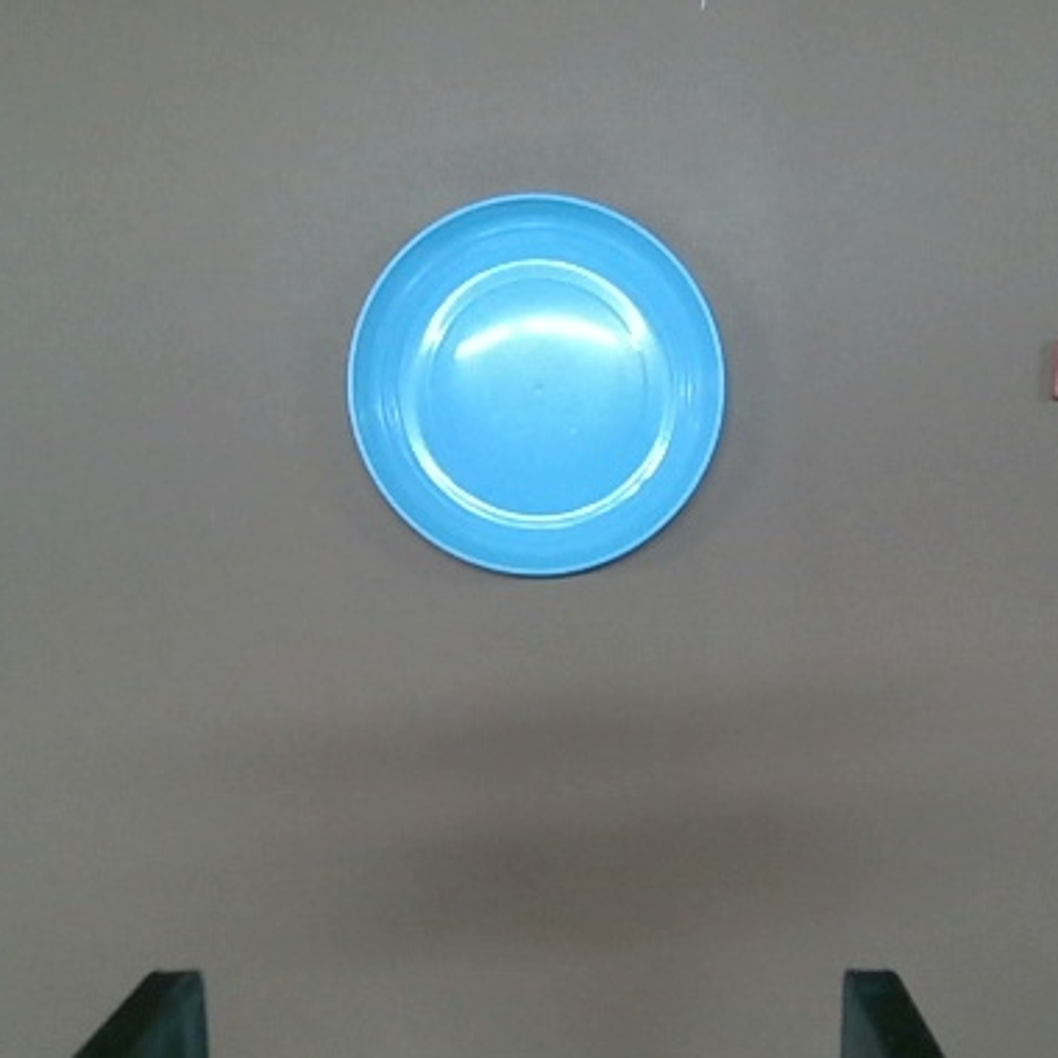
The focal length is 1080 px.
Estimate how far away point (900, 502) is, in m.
0.600
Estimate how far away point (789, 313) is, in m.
0.587
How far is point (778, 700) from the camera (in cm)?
61.3
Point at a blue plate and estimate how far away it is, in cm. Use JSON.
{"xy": [535, 393], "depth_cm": 58.2}
